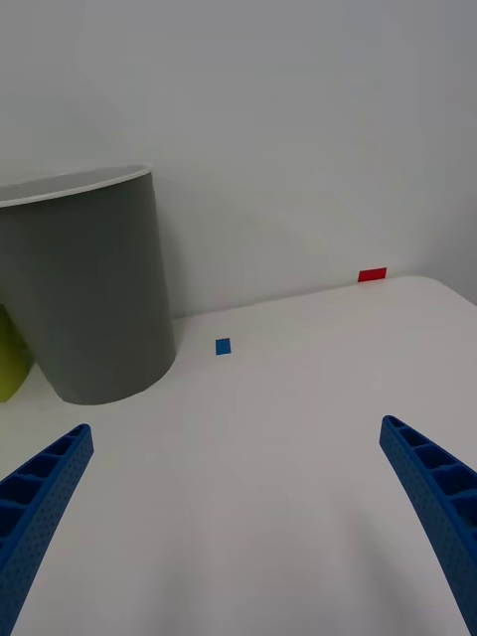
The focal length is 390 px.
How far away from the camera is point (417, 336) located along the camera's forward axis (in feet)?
1.52

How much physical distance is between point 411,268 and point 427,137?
191mm

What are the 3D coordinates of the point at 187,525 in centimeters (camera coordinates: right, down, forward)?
(-3.5, 15.3, 29.1)

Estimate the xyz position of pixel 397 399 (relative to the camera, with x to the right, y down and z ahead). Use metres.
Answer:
(0.156, 0.076, 0.375)

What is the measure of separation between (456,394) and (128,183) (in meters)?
0.36

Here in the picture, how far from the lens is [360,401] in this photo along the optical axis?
381 mm

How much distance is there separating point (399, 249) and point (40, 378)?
0.55 meters

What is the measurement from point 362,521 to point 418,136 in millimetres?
488

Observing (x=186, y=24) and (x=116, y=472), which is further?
(x=186, y=24)

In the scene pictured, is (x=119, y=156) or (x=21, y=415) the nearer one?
(x=21, y=415)

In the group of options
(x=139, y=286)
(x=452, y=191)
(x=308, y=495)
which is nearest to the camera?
(x=308, y=495)

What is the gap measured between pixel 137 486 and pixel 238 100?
1.453ft

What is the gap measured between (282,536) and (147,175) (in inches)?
13.23

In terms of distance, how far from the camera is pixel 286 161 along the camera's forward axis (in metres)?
0.52

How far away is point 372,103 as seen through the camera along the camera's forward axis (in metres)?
0.49

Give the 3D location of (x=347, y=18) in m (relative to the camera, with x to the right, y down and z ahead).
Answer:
(0.131, -0.351, 0.447)

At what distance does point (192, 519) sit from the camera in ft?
0.97

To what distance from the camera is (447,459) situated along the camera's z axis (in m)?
0.12

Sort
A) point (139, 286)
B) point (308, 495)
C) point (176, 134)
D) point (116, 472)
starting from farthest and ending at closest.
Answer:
point (176, 134), point (139, 286), point (116, 472), point (308, 495)

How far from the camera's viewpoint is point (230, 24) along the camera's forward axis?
0.44 metres

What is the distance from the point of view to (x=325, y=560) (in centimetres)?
25.3

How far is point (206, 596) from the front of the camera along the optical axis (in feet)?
0.80

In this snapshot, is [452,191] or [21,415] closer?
[21,415]
